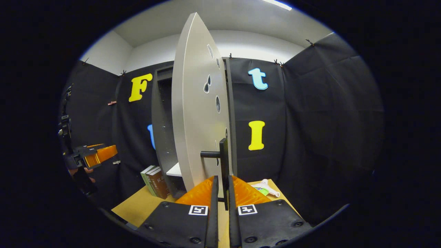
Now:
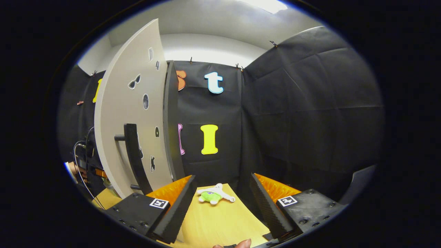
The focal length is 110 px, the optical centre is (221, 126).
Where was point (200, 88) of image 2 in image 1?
[245, 84]
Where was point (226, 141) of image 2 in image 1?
[271, 137]
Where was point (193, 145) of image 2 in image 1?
[241, 141]
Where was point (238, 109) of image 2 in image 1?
[282, 105]
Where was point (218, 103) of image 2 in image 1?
[264, 99]
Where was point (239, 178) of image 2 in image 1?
[280, 173]
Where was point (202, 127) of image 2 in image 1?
[250, 123]
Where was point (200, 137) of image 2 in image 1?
[248, 133]
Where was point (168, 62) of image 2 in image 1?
[223, 59]
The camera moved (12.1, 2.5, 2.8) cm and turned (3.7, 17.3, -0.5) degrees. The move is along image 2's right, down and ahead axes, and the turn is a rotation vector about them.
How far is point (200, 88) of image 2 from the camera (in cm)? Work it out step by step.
Same point in image 1: (245, 84)
Lens distortion: too large to triangulate
Depth ≈ 86.9 cm
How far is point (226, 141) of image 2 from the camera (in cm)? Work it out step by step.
Same point in image 1: (271, 137)
Lens distortion: too large to triangulate
Depth ≈ 96.9 cm
